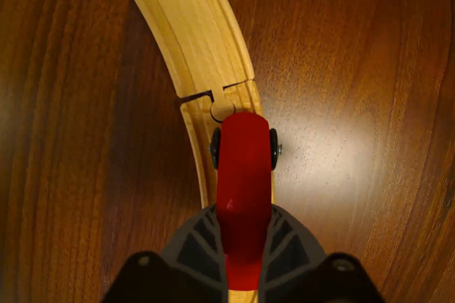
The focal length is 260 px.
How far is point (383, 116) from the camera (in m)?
0.148
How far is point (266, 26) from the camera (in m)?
0.135
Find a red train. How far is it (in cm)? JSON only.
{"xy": [243, 173], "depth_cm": 10.8}
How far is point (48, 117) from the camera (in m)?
0.135
